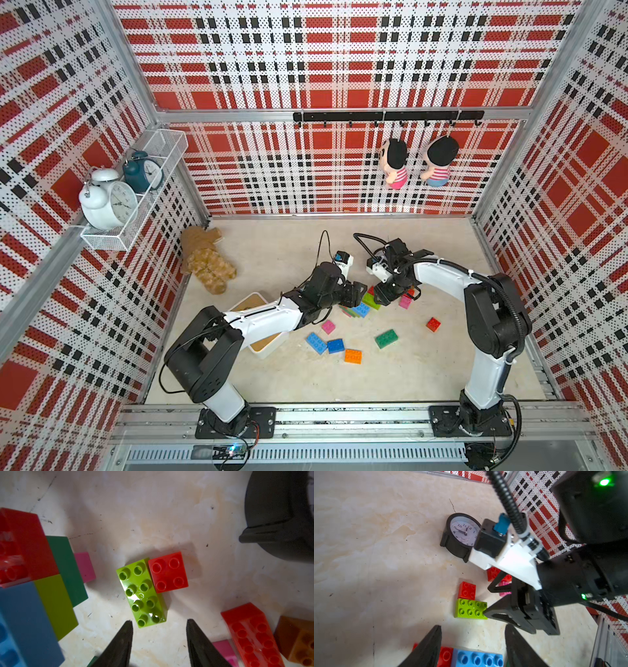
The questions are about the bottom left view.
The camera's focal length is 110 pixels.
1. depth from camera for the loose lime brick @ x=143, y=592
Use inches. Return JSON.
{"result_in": 4.3}
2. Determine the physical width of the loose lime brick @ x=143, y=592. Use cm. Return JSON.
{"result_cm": 3.1}
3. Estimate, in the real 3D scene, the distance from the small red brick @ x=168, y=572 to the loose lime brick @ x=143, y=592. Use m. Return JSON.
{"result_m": 0.032}
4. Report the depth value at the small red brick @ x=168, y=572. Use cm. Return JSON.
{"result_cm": 10.1}
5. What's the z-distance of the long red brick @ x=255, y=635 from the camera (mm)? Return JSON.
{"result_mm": 99}
